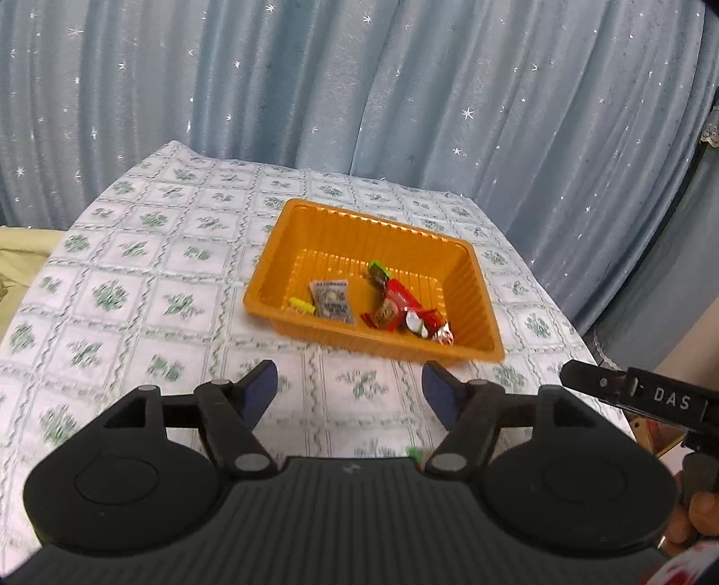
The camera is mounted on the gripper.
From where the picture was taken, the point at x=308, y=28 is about 0.580 meters away.
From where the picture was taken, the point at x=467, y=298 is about 0.418 meters away.
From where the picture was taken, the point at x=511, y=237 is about 1.008 meters away.
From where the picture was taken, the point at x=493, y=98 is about 0.660 meters away.
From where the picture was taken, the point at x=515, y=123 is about 0.768 meters away.
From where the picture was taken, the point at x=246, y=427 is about 0.073 meters away.
